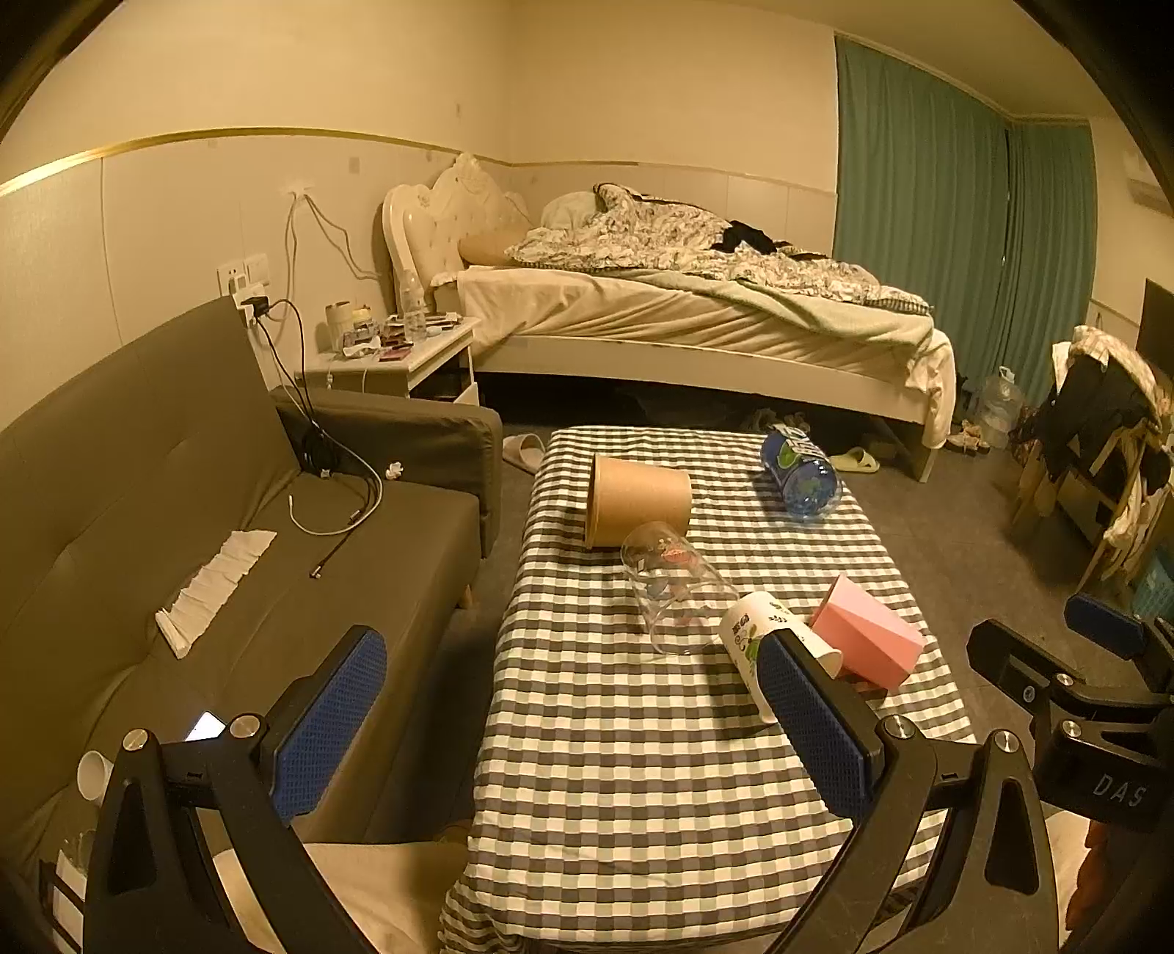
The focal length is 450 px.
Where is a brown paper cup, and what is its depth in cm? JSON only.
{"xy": [629, 494], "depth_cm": 38.4}
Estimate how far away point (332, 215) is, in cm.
103.0
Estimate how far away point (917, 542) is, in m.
1.166
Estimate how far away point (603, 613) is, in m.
0.366
